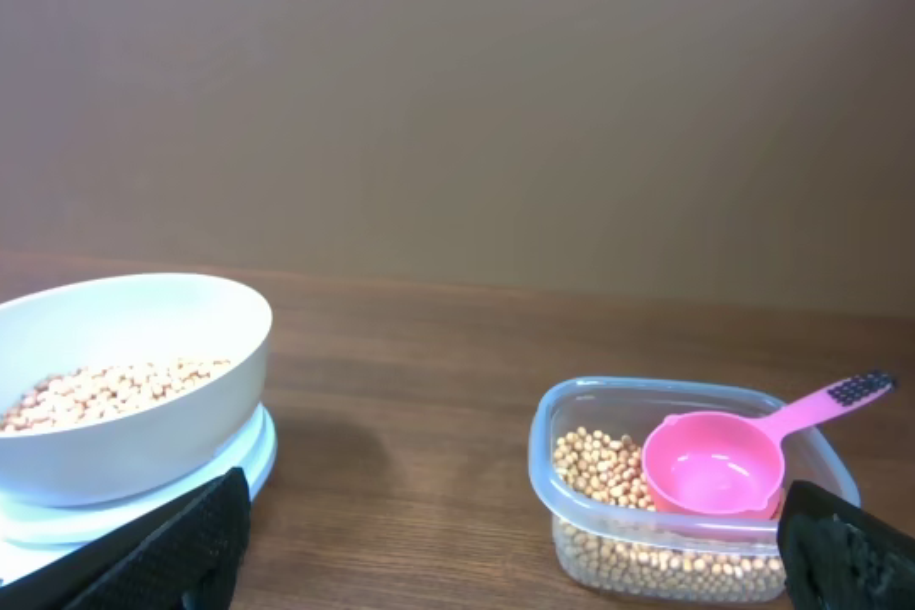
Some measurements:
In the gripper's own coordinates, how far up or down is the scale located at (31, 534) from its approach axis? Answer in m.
The up/down move of the end effector in its own frame that lines it up with the scale located at (31, 534) is 0.14 meters down.
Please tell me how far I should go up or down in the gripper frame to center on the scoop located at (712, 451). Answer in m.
The gripper's vertical error to the scoop located at (712, 451), expressed in its own frame, is 0.15 meters down.
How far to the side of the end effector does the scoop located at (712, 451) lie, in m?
0.12 meters right to line up with the scoop located at (712, 451).
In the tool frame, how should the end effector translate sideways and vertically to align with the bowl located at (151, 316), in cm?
The sideways and vertical offset from the gripper's axis to the bowl located at (151, 316) is 25 centimeters left and 9 centimeters down.
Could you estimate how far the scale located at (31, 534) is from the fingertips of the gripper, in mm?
296 millimeters, roughly.
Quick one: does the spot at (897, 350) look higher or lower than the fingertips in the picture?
The spot at (897, 350) is higher in the picture.
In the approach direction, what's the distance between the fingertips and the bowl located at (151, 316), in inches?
10 inches in the pointing direction.
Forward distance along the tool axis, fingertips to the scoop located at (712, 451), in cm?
19 centimeters or so.
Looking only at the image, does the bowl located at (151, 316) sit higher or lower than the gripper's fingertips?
In the image, the bowl located at (151, 316) appears higher than the gripper's fingertips.
